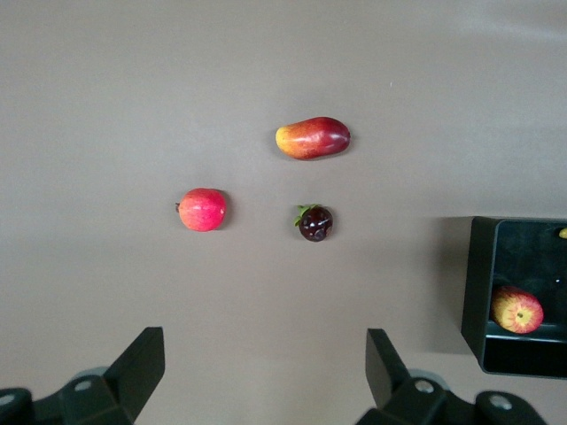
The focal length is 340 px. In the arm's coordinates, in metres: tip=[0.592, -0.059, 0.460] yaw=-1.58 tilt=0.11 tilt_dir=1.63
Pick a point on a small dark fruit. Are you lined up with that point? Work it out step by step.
Small dark fruit: at (314, 220)
Where the gripper would land: (307, 229)
Error right in the picture: about 0.012 m
Error up in the picture: about 0.014 m
Picture right, in the arm's axes = (cos(yaw), sin(yaw)) = (cos(-1.58), sin(-1.58)) = (-0.009, -1.000)
Picture up, in the arm's axes = (-sin(yaw), cos(yaw)) = (1.000, -0.009)
Move = error right * picture right + error up * picture up = 0.012 * (-0.009, -1.000) + 0.014 * (1.000, -0.009) = (0.014, -0.012) m
Target = tip + move = (0.592, -0.059) + (0.014, -0.012) = (0.606, -0.071) m
Length of the move = sqrt(0.014^2 + (-0.012)^2) = 0.018 m
Lined up (within 0.02 m)? 0.018 < 0.02, so yes
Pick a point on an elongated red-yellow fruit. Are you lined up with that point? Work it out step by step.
Elongated red-yellow fruit: at (322, 136)
Where the gripper would land: (307, 229)
Error right in the picture: about 0.027 m
Error up in the picture: about 0.149 m
Picture right, in the arm's axes = (cos(yaw), sin(yaw)) = (cos(-1.58), sin(-1.58)) = (-0.009, -1.000)
Picture up, in the arm's axes = (-sin(yaw), cos(yaw)) = (1.000, -0.009)
Move = error right * picture right + error up * picture up = 0.027 * (-0.009, -1.000) + 0.149 * (1.000, -0.009) = (0.149, -0.028) m
Target = tip + move = (0.592, -0.059) + (0.149, -0.028) = (0.741, -0.087) m
Length of the move = sqrt(0.149^2 + (-0.028)^2) = 0.152 m
Lined up (within 0.02 m)? 0.152 >= 0.02, so no
